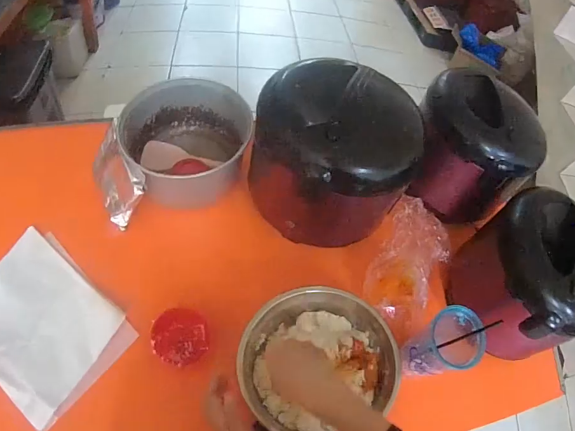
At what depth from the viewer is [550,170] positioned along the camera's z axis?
1804 millimetres

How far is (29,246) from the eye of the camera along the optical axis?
0.575m

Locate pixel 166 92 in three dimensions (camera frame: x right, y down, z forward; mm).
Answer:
(-231, -238, 696)

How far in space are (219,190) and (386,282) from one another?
345 millimetres

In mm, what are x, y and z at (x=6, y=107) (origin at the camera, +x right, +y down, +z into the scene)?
(-1168, -469, 1265)

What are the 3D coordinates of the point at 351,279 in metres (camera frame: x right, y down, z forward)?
(0.115, 0.114, 0.684)

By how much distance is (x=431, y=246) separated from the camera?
27.11 inches

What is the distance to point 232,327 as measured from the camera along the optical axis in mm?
724

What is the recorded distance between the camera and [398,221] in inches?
27.93

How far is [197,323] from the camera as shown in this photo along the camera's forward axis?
22.32 inches

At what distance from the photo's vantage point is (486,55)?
265.7 cm

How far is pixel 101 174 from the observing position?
2.136 ft

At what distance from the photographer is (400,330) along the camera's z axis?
62.7 centimetres
